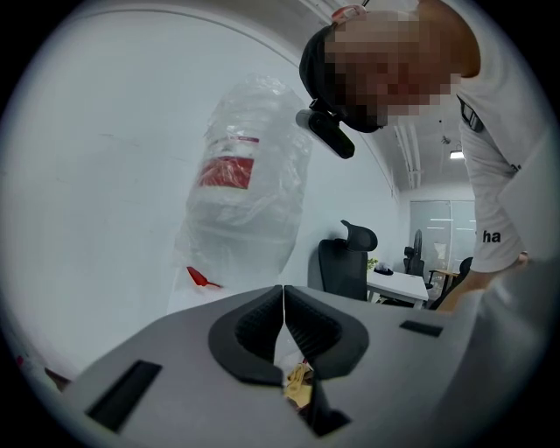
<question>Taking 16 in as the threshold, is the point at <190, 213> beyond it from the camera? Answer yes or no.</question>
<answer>No.</answer>
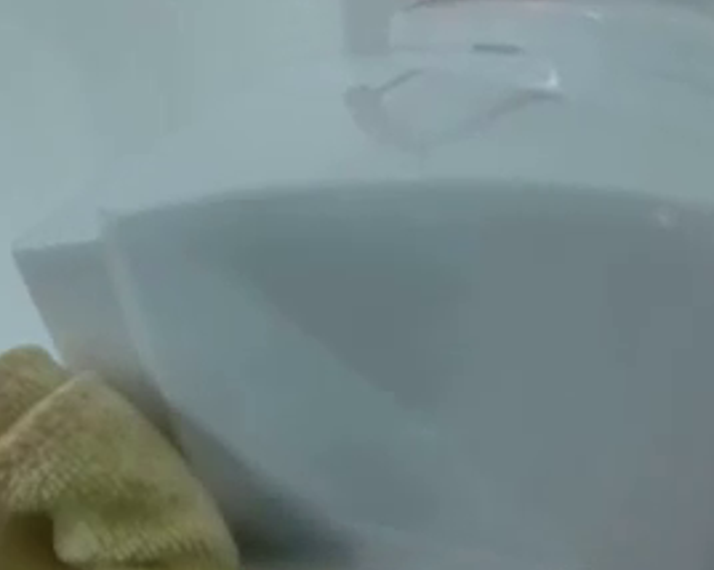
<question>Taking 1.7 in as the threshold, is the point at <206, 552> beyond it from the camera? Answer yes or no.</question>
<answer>Yes.</answer>
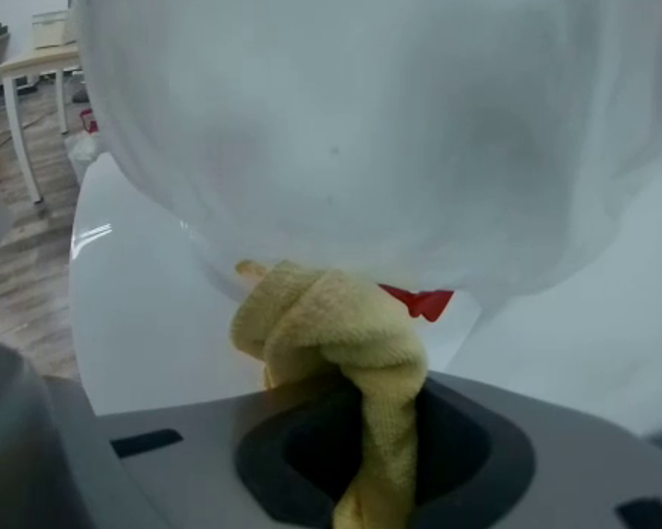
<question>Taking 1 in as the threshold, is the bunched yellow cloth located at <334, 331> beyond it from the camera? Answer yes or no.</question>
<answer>Yes.</answer>
